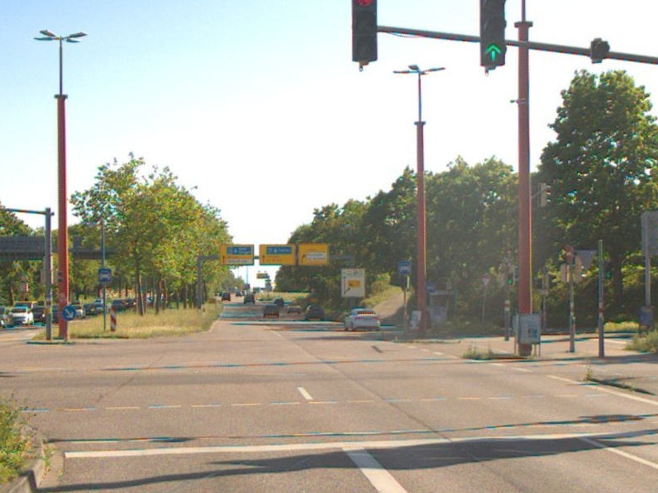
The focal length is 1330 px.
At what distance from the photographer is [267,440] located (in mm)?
15380

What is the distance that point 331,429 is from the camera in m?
17.1

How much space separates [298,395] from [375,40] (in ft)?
21.1

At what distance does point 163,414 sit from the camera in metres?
19.4

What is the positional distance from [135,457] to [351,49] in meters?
8.79

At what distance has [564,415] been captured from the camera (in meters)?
19.5

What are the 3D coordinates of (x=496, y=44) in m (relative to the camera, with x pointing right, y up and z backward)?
(2.59, 2.99, -21.08)

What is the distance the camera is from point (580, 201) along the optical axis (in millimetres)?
75045

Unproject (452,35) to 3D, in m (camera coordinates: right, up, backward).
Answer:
(1.93, 3.14, -21.23)

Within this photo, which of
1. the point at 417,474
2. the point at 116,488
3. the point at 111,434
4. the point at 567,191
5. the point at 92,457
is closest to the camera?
the point at 116,488

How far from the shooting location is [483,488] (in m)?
11.5

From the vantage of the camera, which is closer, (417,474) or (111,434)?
(417,474)

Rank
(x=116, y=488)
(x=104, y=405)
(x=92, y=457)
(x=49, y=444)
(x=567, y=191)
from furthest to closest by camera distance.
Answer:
(x=567, y=191) > (x=104, y=405) > (x=49, y=444) > (x=92, y=457) > (x=116, y=488)

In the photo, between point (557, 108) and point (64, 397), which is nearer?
point (64, 397)

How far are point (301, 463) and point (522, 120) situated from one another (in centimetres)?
3142

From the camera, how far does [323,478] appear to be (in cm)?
1200

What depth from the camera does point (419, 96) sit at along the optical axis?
66301 mm

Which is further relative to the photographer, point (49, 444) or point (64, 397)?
point (64, 397)

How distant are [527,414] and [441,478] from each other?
25.4 ft

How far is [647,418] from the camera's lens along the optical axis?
19256mm

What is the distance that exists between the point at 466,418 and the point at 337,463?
6.12 m

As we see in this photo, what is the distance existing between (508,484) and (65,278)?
157 feet

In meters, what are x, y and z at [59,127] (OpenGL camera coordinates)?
(-11.74, 4.92, -57.83)
